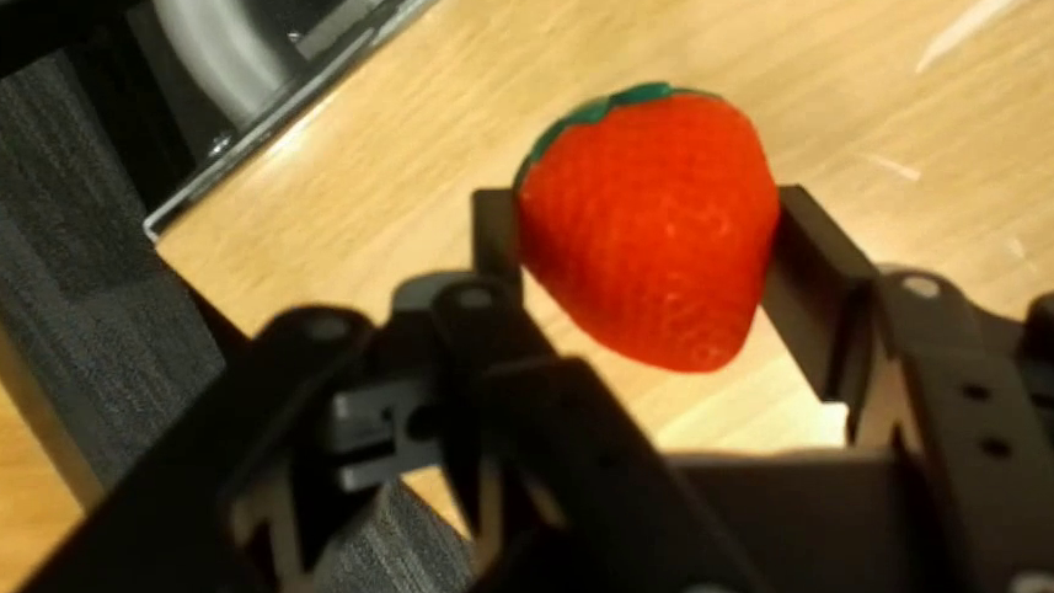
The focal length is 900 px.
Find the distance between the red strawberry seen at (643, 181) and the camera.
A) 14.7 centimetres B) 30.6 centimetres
A) 14.7 centimetres
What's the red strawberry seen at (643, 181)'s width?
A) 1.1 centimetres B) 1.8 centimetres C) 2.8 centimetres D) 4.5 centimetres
D) 4.5 centimetres
